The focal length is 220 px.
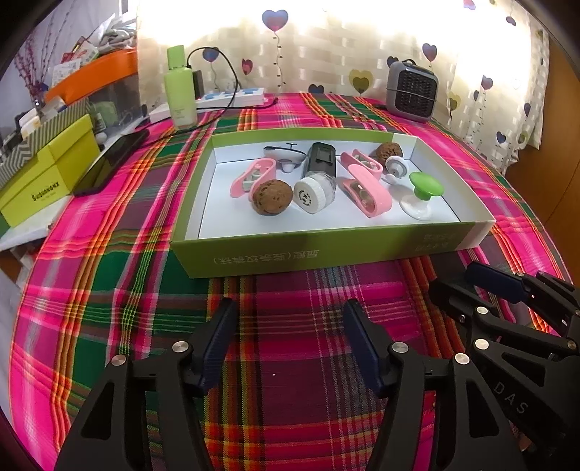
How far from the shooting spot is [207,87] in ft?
1.488

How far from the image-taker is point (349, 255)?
0.131 m

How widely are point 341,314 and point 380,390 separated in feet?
0.209

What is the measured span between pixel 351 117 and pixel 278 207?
28.8 cm

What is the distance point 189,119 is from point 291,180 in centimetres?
24.8

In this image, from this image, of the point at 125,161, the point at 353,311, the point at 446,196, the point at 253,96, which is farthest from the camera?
the point at 253,96

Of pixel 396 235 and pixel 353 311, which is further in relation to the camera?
pixel 396 235

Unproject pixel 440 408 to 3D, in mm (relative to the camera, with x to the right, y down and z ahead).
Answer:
(54, 58, 50)

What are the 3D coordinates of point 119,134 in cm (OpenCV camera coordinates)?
(-40.3, -26.5, 36.3)

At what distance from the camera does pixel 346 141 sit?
214mm

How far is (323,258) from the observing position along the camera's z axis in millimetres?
130

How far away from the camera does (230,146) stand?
207 mm

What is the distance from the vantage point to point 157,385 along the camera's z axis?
0.052m

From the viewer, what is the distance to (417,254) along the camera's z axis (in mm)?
143

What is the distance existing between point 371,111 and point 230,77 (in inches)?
14.29

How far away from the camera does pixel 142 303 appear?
0.398 feet

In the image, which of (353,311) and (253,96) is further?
(253,96)

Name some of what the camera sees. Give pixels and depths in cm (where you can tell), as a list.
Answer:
- green bottle (179,91): 25.7 cm
- shallow green box (326,250): 12.5 cm
- power strip (246,99): 36.4 cm
- dark phone (112,161): 23.3 cm
- yellow-green shoebox (47,170)
- white-capped jar (310,194): 15.5 cm
